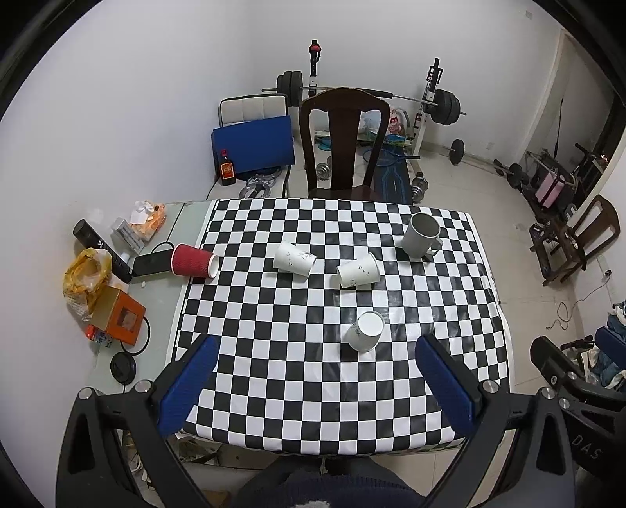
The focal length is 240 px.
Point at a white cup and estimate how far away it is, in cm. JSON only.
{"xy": [290, 258], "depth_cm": 56.4}
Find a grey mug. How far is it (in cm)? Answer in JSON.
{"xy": [420, 240], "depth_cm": 57.1}
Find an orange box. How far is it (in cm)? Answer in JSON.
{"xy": [118, 314], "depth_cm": 43.6}
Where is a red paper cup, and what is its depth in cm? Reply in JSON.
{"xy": [190, 262], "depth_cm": 54.8}
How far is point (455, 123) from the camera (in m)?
1.92
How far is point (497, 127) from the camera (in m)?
1.78
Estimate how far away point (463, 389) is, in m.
0.07
